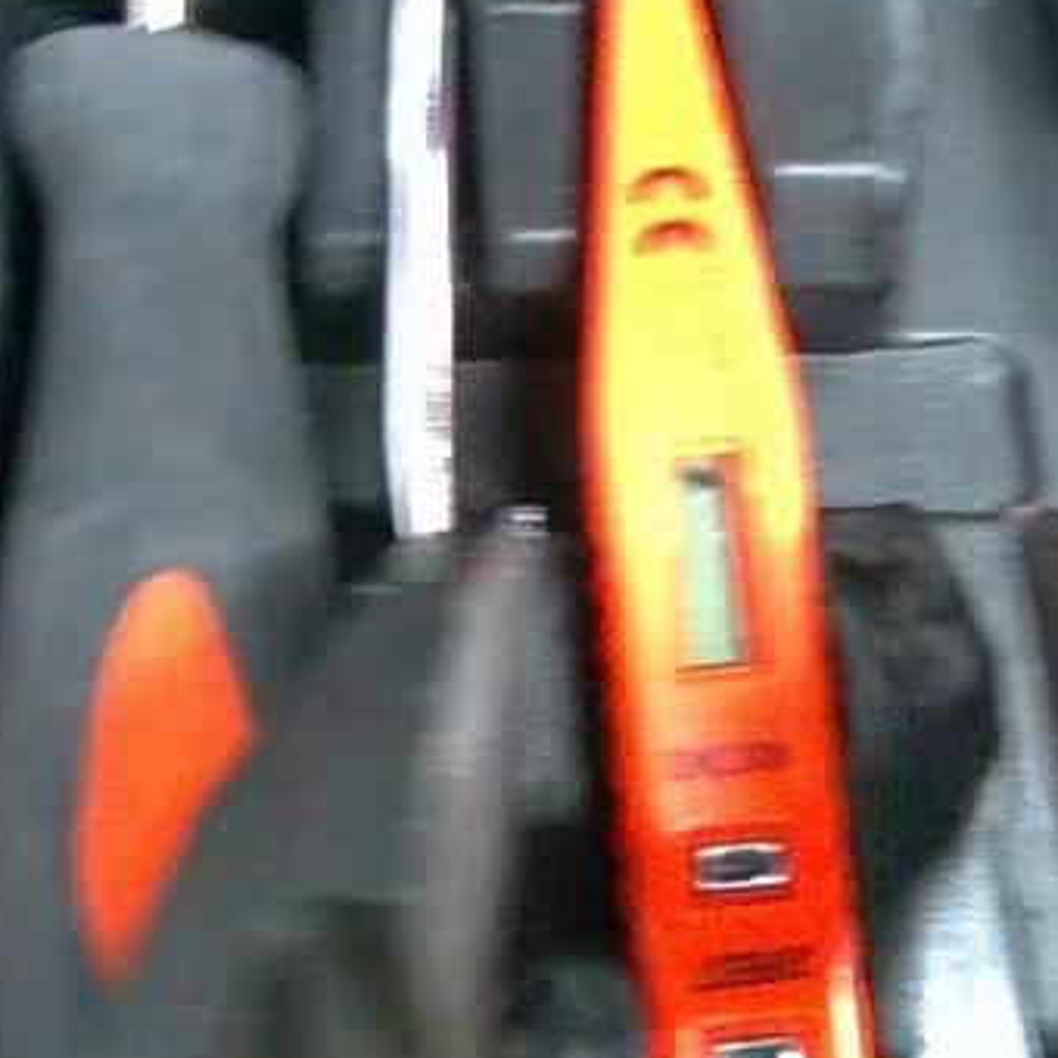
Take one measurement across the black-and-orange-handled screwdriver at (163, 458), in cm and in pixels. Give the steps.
Actual span ≈ 2.0 cm
Endpoints: (21, 452), (313, 465)
Apparent span = √((313 − 21)² + (465 − 452)²) = 292 px
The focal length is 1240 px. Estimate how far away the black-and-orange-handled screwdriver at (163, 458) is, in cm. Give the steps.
Depth = focal length × actual span ÷ apparent span = 1240 × 2.0 ÷ 292 = 8.5 cm
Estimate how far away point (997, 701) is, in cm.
10.2
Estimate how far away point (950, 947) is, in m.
0.10
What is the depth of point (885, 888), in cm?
9.5
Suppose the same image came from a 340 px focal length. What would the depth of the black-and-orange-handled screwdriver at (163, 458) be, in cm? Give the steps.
Depth = focal length × actual span ÷ apparent span = 340 × 2.0 ÷ 292 = 2.3 cm
